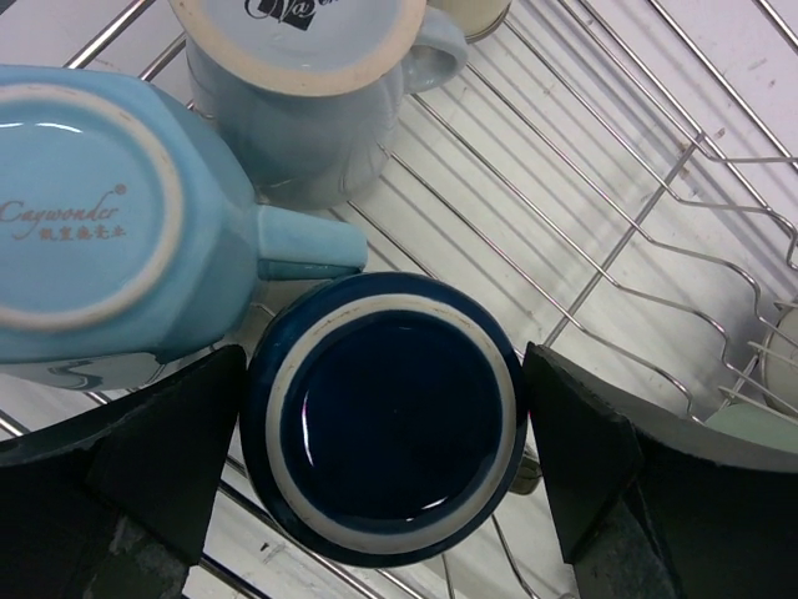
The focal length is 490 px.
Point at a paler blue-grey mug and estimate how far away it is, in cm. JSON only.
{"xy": [312, 112], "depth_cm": 13.2}
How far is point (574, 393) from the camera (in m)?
0.110
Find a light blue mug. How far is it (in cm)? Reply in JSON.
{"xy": [87, 212], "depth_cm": 9.3}
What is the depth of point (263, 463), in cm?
12.5
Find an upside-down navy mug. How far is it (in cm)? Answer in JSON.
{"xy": [380, 418], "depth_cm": 12.8}
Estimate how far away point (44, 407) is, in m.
0.207
